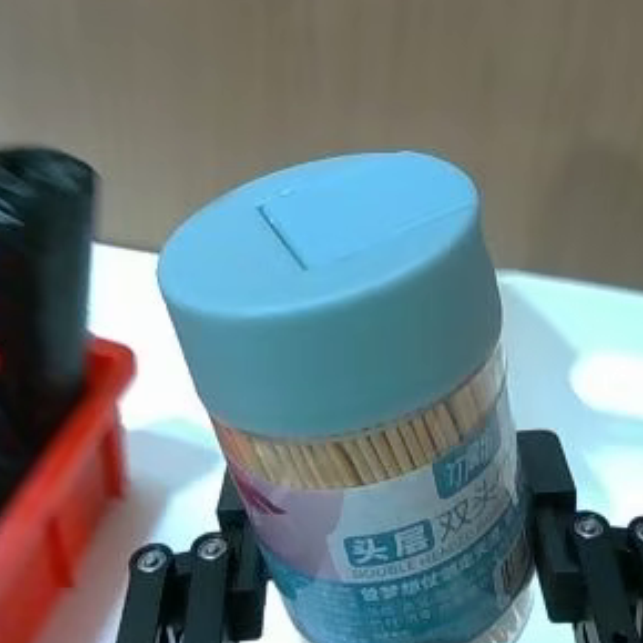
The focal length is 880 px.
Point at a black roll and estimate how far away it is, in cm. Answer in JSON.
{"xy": [21, 231], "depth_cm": 30.9}
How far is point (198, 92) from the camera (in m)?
0.502
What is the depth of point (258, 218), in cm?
12.3
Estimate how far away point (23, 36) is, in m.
0.505
